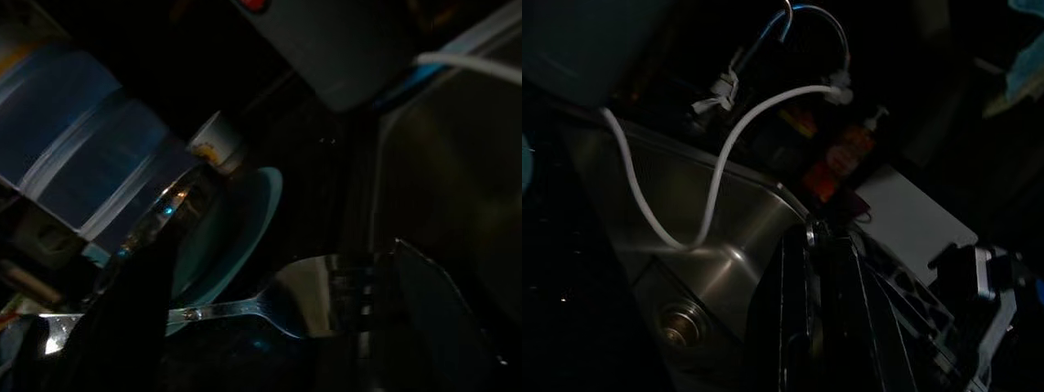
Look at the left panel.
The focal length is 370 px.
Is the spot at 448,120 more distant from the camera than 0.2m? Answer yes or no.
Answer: yes
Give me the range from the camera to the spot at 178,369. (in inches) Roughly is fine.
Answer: 10in
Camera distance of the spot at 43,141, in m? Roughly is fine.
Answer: 0.48m
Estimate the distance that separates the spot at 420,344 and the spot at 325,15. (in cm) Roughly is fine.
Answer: 33cm
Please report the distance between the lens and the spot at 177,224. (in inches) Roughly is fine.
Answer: 13in
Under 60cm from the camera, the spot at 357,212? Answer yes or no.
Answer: yes
